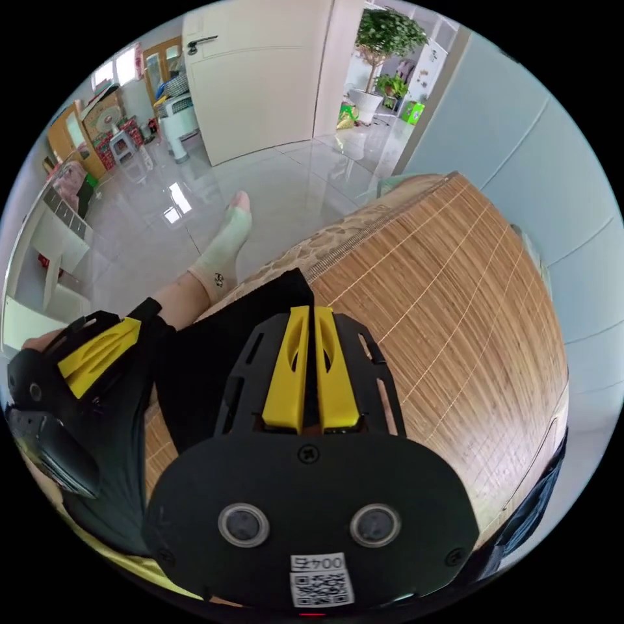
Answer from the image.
The spot at pixel x=437, y=341 sits 8.5 inches from the camera.
The distance of the spot at pixel x=370, y=294 from the spot at pixel x=344, y=208 is about 43.3 inches.
Of the two, the spot at pixel x=378, y=288 and the spot at pixel x=344, y=208, the one nearest the camera is the spot at pixel x=378, y=288.
From the camera's viewpoint, the farther of the spot at pixel x=202, y=274 and the spot at pixel x=454, y=361 is the spot at pixel x=202, y=274.
